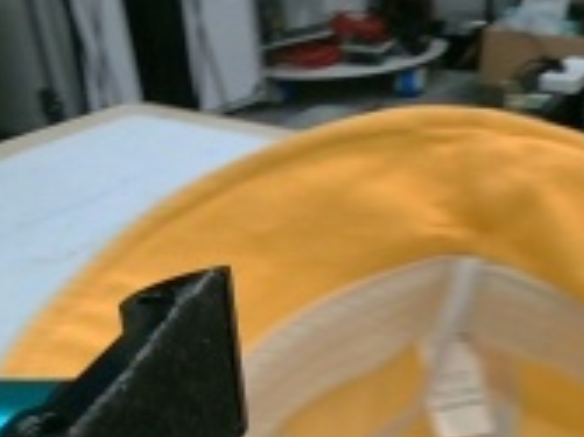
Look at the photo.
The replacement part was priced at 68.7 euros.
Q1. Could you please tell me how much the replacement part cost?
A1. The replacement part cost 68.7 euros.

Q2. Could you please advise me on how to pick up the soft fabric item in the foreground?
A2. Pinch it gently by the edge of its brim so the fabric isn't crushed.

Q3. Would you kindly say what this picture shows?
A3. It shows a close-up view of an upturned yellow-orange hat by a white table, with a black gripper finger nearby and a cluttered room behind.

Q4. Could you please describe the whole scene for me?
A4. A yellow-orange hat lies upturned in the foreground, showing its pale inner band and a white label, with a black gripper finger at the lower left. Behind it is a white tabletop with a light-coloured edge. The blurry background holds a shelf with red and dark items and a cardboard box.

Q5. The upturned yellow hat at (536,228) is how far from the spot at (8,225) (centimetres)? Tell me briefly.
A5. That's roughly 41.3cm.

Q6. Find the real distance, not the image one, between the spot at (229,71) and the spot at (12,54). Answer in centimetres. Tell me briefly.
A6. approx 59.7cm

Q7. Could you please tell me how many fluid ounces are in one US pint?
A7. There are 16 US fluid ounces in one US pint.

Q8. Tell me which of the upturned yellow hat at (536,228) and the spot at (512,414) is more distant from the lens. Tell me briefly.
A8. The spot at (512,414) is further away.

